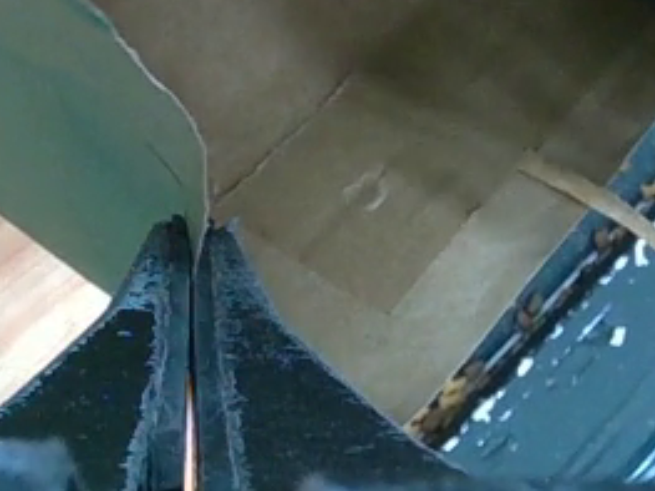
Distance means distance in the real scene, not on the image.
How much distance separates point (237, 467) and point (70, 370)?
2.6 centimetres

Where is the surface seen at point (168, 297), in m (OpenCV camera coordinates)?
(-0.017, 0.005, 0.113)

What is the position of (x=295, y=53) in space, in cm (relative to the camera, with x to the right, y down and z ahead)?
(-0.7, -4.1, 22.7)

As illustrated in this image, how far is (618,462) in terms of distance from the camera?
0.437 metres

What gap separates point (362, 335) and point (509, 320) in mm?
233

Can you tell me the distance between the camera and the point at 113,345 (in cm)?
9.9

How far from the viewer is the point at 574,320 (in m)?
0.430

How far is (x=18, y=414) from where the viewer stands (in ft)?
0.278

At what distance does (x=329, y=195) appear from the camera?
0.211 metres

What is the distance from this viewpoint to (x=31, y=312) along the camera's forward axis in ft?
1.137

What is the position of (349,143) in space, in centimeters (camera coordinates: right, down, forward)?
(0.4, -2.1, 21.5)

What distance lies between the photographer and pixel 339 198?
0.691 feet

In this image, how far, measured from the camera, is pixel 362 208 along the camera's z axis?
0.685ft

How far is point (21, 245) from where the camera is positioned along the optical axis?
0.345m
